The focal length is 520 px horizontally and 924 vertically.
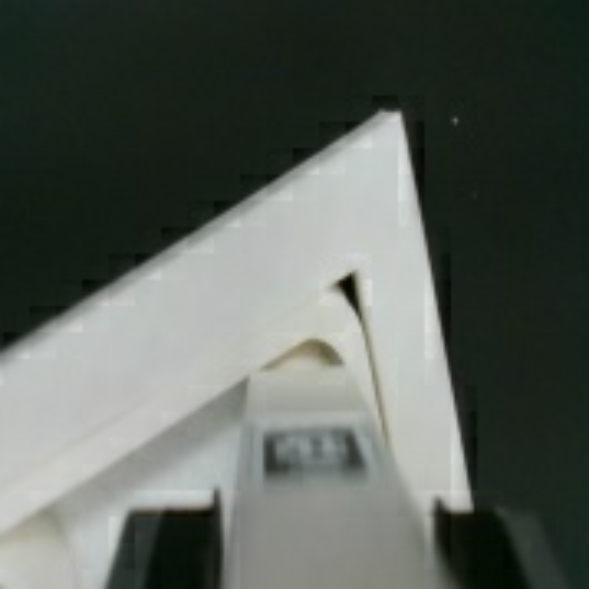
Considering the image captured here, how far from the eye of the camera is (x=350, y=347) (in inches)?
6.19

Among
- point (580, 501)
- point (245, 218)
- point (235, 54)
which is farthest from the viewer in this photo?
point (580, 501)

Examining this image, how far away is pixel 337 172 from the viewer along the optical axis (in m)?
0.15

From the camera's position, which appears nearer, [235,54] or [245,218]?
[245,218]

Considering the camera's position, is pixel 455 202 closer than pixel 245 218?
No

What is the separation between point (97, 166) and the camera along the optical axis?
0.579ft

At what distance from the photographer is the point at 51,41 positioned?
172 mm

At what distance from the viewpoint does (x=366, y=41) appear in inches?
6.88

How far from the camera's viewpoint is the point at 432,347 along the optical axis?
158 millimetres

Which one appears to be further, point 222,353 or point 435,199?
point 435,199

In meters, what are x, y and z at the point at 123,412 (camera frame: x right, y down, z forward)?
(-0.052, 0.020, 0.158)

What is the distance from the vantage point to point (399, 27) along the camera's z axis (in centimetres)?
17.5

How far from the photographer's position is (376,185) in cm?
15.3

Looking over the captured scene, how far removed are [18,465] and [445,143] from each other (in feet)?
0.49

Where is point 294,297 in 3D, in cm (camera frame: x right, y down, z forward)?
(0.0, 0.1, 15.6)

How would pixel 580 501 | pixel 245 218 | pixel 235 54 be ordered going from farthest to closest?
pixel 580 501 → pixel 235 54 → pixel 245 218

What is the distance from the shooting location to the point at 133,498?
187 millimetres

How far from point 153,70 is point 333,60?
61mm

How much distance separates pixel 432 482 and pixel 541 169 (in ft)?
0.24

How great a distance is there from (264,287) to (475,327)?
0.08 m

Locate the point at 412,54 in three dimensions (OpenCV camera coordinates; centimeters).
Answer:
(4.0, -4.6, 17.6)

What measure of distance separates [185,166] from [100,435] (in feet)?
0.18

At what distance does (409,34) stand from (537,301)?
0.233 ft
